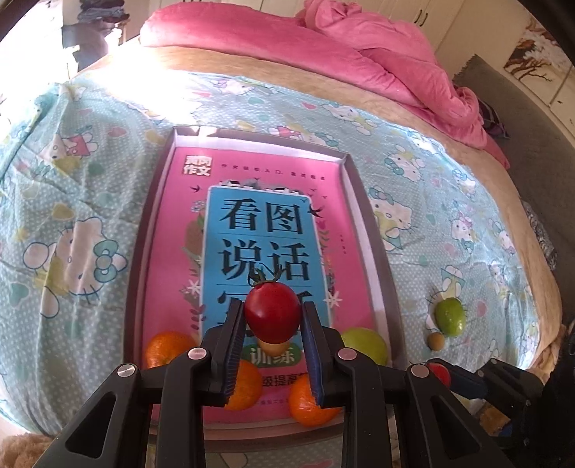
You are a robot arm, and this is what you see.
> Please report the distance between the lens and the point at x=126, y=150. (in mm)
Its depth is about 232 millimetres.
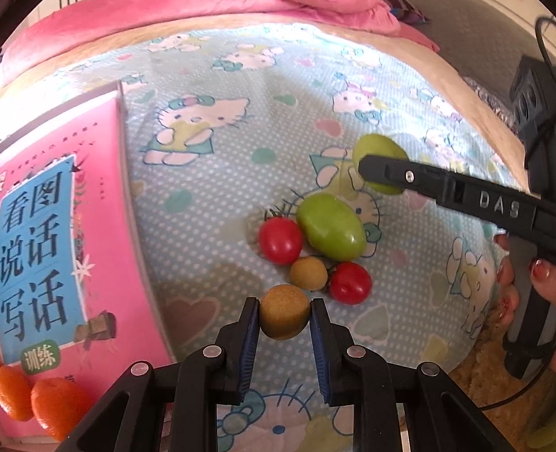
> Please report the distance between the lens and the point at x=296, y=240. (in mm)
Its depth is about 153 millimetres.
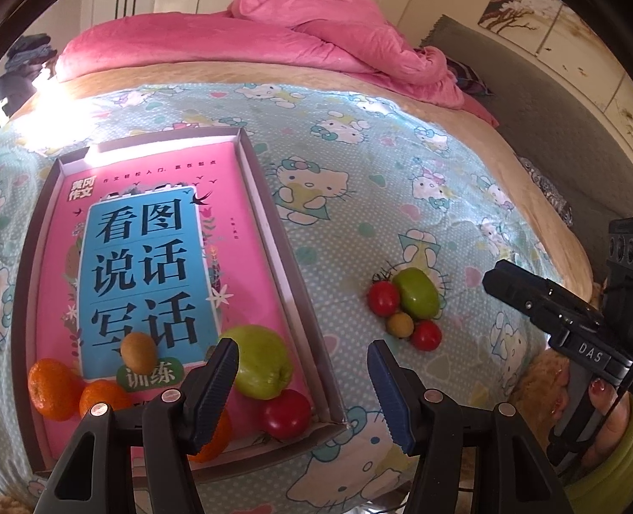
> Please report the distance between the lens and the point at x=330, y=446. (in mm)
Its depth is about 152 millimetres.
